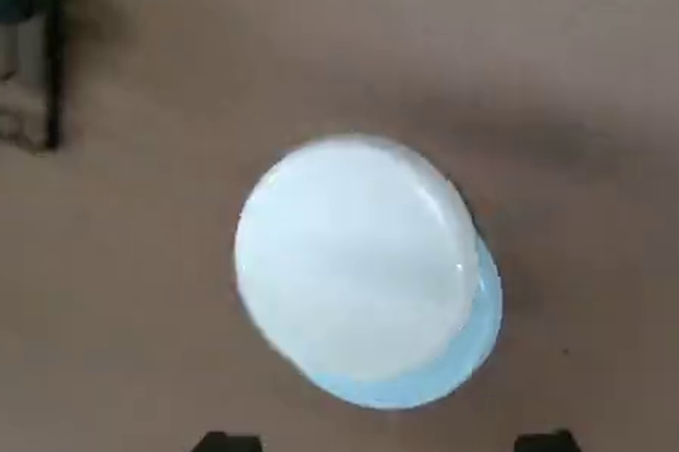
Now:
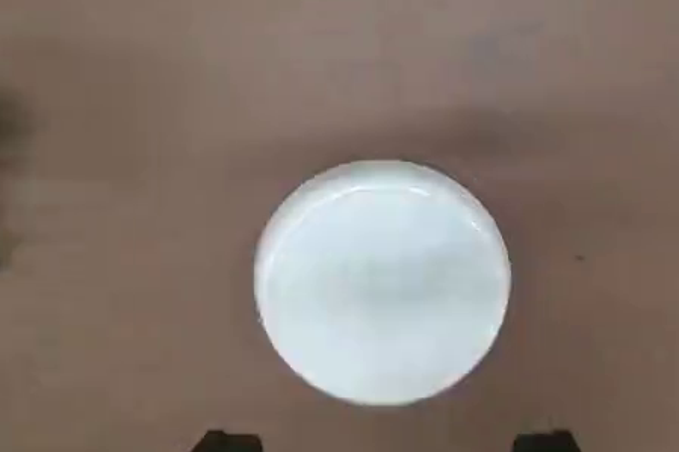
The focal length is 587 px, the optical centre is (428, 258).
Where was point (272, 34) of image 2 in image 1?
[366, 40]
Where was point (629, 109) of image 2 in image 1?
[662, 234]
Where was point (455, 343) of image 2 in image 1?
[419, 376]
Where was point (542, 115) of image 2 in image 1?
[579, 207]
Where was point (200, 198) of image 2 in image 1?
[249, 158]
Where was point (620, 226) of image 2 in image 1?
[612, 332]
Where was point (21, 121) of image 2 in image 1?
[122, 31]
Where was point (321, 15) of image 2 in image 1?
[415, 41]
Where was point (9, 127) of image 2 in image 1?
[110, 32]
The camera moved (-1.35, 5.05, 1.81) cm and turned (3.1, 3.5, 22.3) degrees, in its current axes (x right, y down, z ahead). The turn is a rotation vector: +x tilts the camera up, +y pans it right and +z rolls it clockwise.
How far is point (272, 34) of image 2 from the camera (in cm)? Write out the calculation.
Match in image 1: (366, 40)
Lens distortion: small
Corrected for the turn = (366, 40) rotated by (-3.1, -3.5, -22.3) degrees = (260, 118)
Disparity in y = 118 − 34 = 84 px
Pixels from centre = 118 − 258 = -140 px
Depth = (focal length × move down − pixels from centre × move ahead) ÷ disparity = (587 × 5.05 − (-140) × 1.81) ÷ 84 = (2964.35 − (-253.4)) ÷ 84 = 3217.75 ÷ 84 = 38.3 cm
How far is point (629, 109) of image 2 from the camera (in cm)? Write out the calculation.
Match in image 1: (662, 234)
Lens distortion: small
Corrected for the turn = (662, 234) rotated by (-3.1, -3.5, -22.3) degrees = (602, 187)
Disparity in y = 187 − 109 = 78 px
Pixels from centre = 187 − 258 = -71 px
Depth = (focal length × move down − pixels from centre × move ahead) ÷ disparity = (587 × 5.05 − (-71) × 1.81) ÷ 78 = (2964.35 − (-128.51)) ÷ 78 = 3092.86 ÷ 78 = 39.7 cm
